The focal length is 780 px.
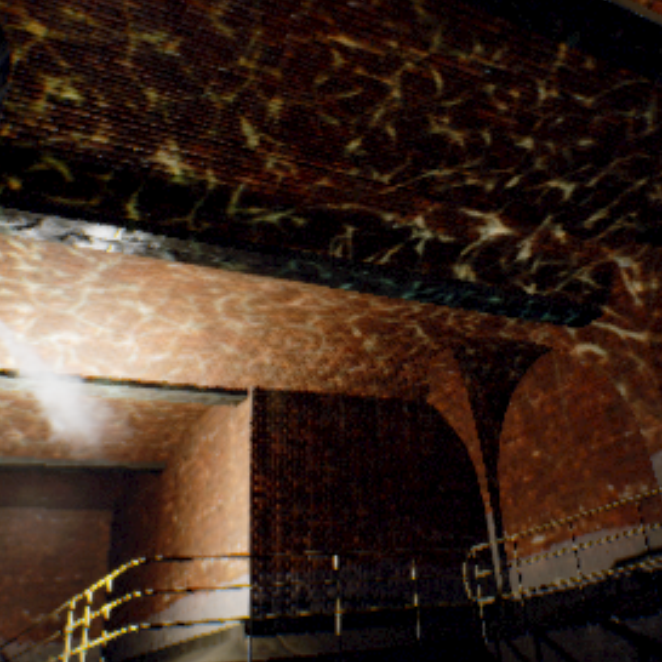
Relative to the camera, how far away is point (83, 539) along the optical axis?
22.0 m

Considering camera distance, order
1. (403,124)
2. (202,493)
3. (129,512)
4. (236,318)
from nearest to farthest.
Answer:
1. (403,124)
2. (236,318)
3. (202,493)
4. (129,512)

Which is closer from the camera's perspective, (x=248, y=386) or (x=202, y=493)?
(x=248, y=386)

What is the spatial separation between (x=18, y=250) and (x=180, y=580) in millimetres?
8659

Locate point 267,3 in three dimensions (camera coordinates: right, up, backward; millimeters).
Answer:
(-515, 2750, -6295)

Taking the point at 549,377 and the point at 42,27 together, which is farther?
the point at 549,377

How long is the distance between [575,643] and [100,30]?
900cm

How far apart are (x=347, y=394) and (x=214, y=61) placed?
8959 millimetres

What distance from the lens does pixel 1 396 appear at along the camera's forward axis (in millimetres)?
14922

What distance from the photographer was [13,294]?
11.3 m

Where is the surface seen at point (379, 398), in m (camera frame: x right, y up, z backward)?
(1.02, -1.24, -15.43)

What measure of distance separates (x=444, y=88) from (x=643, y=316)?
587 cm

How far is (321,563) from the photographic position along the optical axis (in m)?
13.7

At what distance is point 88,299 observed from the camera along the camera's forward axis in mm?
11537

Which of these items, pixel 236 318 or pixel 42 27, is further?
pixel 236 318

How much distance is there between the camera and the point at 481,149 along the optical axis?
8.47 m

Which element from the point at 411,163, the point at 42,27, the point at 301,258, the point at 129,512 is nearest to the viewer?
the point at 42,27

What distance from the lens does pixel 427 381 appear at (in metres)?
15.3

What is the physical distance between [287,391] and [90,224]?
655cm

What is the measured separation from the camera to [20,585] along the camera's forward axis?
21.1 metres

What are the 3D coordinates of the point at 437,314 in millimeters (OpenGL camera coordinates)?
(1751, 322, -12375)

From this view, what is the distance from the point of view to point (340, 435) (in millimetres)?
14775

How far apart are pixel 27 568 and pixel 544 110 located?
18.4 metres
